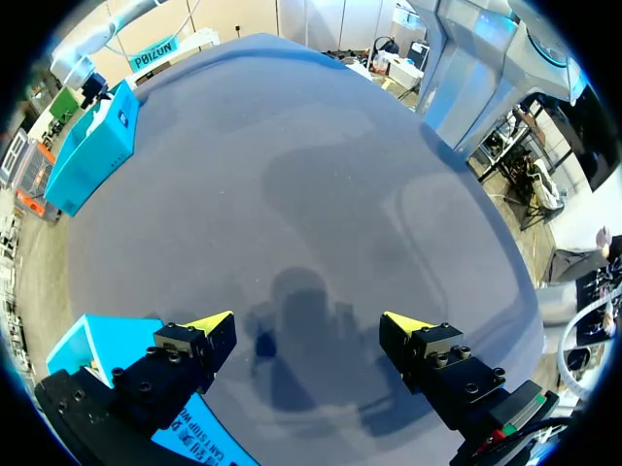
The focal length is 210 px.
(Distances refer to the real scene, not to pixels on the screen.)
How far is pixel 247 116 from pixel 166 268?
12.81 inches

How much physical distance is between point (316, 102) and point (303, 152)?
16.1 centimetres

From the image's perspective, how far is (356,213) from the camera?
289 mm

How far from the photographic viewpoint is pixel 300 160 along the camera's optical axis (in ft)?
1.044

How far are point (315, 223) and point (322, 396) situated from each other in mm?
237

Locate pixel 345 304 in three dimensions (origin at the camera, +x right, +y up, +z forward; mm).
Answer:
(45, -85, 248)

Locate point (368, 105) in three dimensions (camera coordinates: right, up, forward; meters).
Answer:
(0.133, 0.297, 0.379)

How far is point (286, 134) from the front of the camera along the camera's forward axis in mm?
339

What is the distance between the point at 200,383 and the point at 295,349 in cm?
19.1

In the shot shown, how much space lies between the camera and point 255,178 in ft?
1.003

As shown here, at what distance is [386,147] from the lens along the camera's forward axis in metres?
0.335

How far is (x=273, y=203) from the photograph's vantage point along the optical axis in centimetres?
29.1

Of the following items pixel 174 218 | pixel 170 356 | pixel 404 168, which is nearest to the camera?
pixel 170 356

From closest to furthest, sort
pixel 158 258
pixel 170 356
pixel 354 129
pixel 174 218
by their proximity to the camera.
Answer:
1. pixel 170 356
2. pixel 158 258
3. pixel 174 218
4. pixel 354 129

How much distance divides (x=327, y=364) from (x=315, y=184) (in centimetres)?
25.2

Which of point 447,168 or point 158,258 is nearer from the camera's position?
point 158,258

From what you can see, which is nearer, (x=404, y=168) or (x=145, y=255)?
(x=145, y=255)

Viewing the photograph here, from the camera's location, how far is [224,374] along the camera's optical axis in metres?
0.211

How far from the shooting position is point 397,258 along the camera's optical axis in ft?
0.881

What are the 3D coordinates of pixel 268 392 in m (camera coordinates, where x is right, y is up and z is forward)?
(-0.053, -0.200, 0.206)

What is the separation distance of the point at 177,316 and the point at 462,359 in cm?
31.3

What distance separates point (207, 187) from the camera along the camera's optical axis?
30.0cm

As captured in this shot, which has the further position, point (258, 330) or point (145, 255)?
point (145, 255)
